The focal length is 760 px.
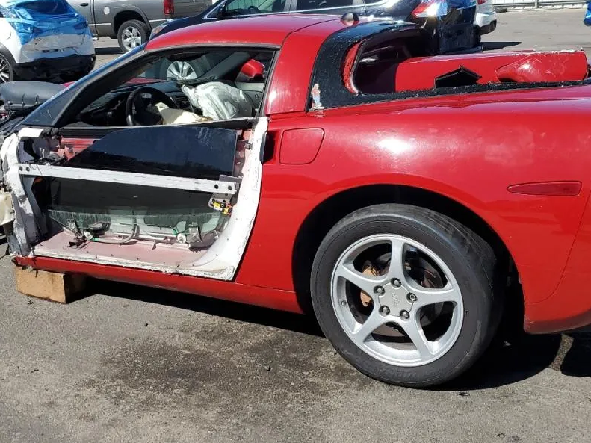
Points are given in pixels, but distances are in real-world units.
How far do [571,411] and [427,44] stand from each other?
226 centimetres

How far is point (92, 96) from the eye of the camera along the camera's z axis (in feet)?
13.4

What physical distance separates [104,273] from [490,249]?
6.68ft

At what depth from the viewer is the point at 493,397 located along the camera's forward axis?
314 cm

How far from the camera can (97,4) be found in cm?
1723

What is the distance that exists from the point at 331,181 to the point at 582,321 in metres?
1.10

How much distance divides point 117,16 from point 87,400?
15336 millimetres

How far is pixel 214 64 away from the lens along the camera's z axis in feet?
15.6

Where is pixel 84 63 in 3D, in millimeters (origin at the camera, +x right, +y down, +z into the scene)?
(-3565, -2679, 12701)

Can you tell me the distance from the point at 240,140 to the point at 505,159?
1.20 meters

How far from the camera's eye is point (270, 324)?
392 centimetres

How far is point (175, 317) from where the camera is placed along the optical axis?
13.3ft

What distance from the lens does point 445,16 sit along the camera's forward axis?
9.66m

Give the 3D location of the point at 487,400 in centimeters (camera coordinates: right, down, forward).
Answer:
(77, 72, 312)

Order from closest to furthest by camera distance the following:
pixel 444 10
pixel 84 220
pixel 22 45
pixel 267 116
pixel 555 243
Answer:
pixel 555 243 → pixel 267 116 → pixel 84 220 → pixel 444 10 → pixel 22 45

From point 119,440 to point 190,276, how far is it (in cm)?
92

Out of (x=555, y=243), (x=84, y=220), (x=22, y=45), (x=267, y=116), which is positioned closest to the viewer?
(x=555, y=243)

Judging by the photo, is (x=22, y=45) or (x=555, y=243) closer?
(x=555, y=243)

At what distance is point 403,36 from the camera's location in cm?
407

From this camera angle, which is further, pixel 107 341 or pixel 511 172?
pixel 107 341

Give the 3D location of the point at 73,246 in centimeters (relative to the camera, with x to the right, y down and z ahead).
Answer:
(-120, 14, 409)

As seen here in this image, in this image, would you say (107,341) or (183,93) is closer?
(107,341)

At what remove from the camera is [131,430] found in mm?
3031
